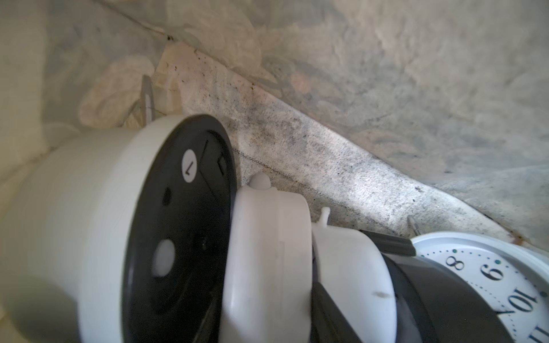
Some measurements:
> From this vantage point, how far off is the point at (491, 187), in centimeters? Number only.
13.1
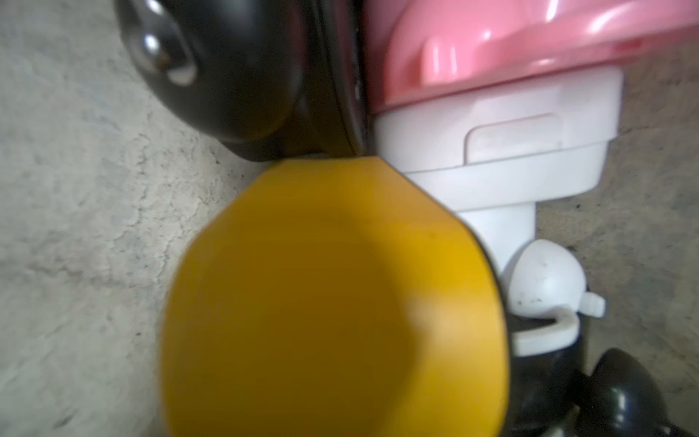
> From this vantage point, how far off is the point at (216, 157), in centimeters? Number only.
10.6
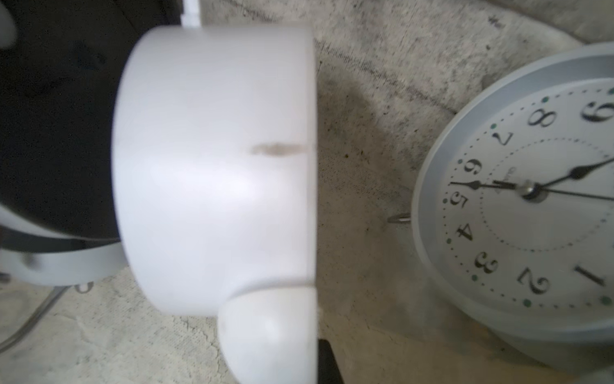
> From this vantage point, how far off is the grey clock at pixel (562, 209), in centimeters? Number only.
9.7
